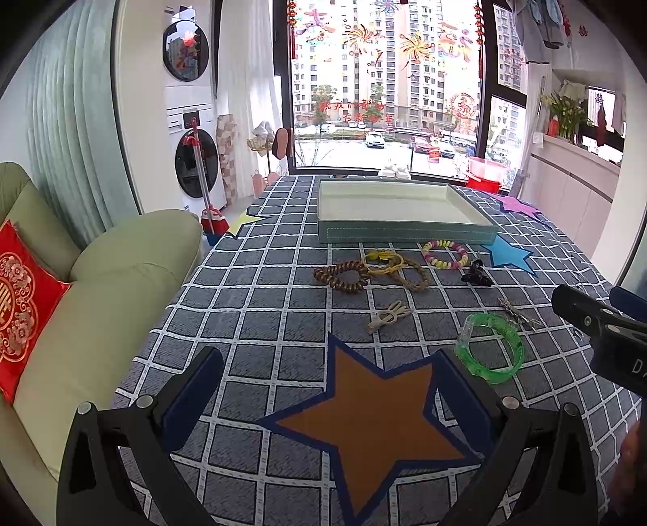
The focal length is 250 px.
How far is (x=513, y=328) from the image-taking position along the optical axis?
0.199 metres

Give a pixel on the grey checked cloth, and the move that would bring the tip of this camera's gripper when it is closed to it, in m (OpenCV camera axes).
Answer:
(259, 307), offset (-0.069, -0.003, 0.118)

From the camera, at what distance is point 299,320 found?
0.234m

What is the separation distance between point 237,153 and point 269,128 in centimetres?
34.1

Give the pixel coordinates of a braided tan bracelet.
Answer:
(412, 275)

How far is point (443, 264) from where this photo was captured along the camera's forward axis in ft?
0.964

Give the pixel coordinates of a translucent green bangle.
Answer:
(489,347)

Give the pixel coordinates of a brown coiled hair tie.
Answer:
(342,275)

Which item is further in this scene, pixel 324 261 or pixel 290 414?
pixel 324 261

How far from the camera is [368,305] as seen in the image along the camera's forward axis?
0.250 meters

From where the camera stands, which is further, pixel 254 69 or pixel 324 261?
pixel 254 69

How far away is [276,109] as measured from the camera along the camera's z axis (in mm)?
1721

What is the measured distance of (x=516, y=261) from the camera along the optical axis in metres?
0.312

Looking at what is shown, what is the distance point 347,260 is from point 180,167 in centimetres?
146.1

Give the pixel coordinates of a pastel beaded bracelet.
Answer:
[445,252]

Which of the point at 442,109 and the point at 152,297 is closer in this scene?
the point at 152,297

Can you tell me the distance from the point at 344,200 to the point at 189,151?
1396 millimetres

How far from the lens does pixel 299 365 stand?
195mm

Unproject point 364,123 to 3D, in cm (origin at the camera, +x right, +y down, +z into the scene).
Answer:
(33.6, -133.5, 186.3)

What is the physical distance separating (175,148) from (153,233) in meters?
1.005

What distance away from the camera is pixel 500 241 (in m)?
0.360

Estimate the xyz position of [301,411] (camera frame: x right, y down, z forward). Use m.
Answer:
(-0.018, 0.098, 0.162)
